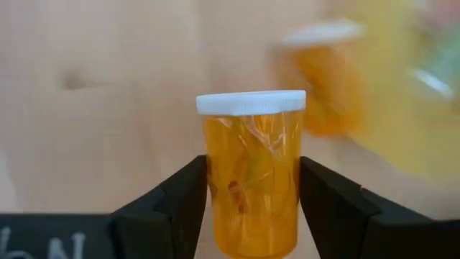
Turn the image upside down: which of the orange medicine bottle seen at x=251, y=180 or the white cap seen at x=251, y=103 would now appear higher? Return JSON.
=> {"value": "the orange medicine bottle"}
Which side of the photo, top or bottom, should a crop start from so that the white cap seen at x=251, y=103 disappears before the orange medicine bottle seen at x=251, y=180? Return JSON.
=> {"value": "top"}
